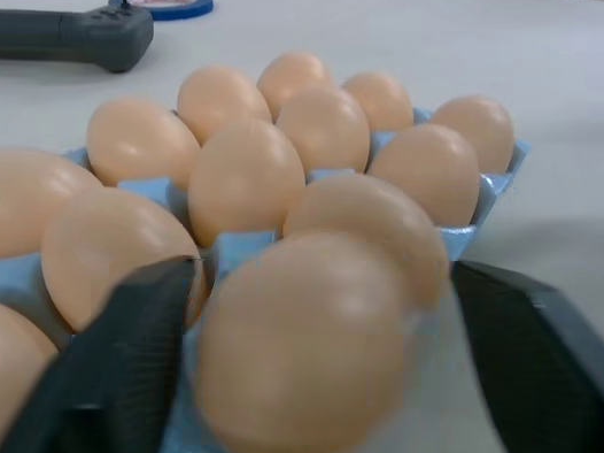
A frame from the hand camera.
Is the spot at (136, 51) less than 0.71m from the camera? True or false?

True.

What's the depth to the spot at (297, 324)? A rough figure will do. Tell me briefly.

Depth: 0.08m.

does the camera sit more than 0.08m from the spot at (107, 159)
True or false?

True.

